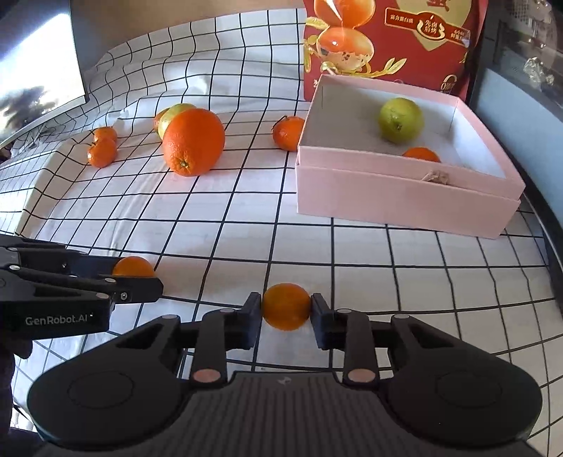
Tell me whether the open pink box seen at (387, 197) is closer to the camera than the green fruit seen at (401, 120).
yes
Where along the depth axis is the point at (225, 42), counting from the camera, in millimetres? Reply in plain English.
From the lens, the point at (225, 42) is about 359 millimetres away.
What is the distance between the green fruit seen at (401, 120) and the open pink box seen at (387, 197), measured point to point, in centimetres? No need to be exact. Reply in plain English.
The actual distance between the green fruit seen at (401, 120) and the open pink box seen at (387, 197) is close to 13 centimetres.
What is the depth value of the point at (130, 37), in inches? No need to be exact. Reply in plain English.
Looking through the camera, the point at (130, 37) is about 13 inches away.
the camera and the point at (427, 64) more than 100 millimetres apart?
yes
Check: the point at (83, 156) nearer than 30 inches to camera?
yes
